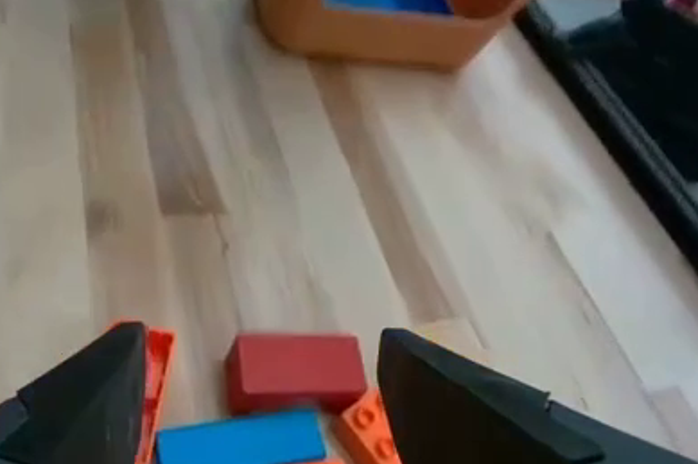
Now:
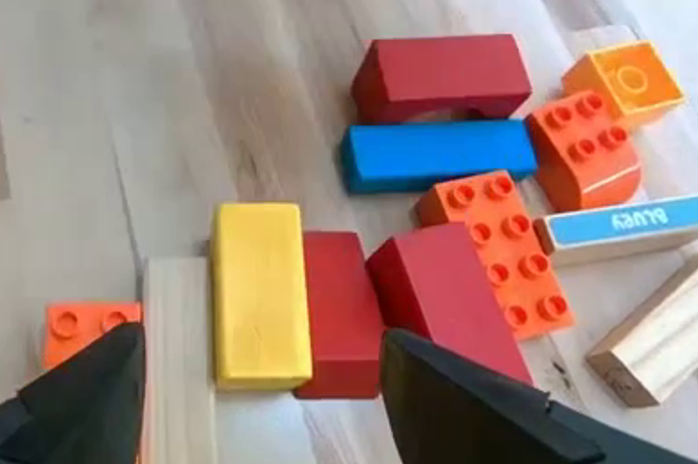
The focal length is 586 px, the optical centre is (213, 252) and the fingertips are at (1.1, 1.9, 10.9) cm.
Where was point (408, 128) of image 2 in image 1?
[243, 420]
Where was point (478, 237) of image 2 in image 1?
out of view
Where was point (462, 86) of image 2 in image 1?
[306, 382]
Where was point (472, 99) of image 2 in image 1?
[314, 394]
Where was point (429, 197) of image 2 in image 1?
out of view
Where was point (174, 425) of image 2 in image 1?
out of view
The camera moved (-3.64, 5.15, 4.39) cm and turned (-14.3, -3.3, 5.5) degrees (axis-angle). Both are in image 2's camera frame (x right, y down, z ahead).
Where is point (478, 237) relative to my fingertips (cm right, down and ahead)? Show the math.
Match in image 1: out of view, so can't triangulate
Depth: about 21.5 cm
Right of the camera = (x - centre x) * depth / focal length = (478 - 213) * 21.5 / 586 = 9.7 cm
Down from the camera = (y - centre y) * depth / focal length = (237 - 252) * 21.5 / 586 = -0.6 cm
Offset = (right, down, depth) - fingertips = (9.7, -0.6, 21.5) - (1.1, 1.9, 10.9) = (8.6, -2.5, 10.6) cm
Would closing now pinch that exact spot? no
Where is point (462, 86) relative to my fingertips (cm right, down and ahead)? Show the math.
Match in image 1: (306, 382)
Lens distortion: small
Without the rotation = (306, 382) rotated by (14.3, 3.3, -5.5) degrees = (344, 223)
Disparity in y = 223 - 86 = 137 px
Pixels from centre = 223 - 252 = -29 px
Depth = (focal length * move down - pixels from centre * move ahead) / disparity = (586 * 5.15 - (-29) * 4.39) / 137 = (3017.9 - (-127.31)) / 137 = 3145.21 / 137 = 23.0 cm
Right of the camera = (x - centre x) * depth / focal length = (462 - 213) * 23.0 / 586 = 9.8 cm
Down from the camera = (y - centre y) * depth / focal length = (86 - 252) * 23.0 / 586 = -6.5 cm
Offset = (right, down, depth) - fingertips = (9.8, -6.5, 23.0) - (1.1, 1.9, 10.9) = (8.7, -8.4, 12.1) cm
Would closing now pinch that exact spot? no
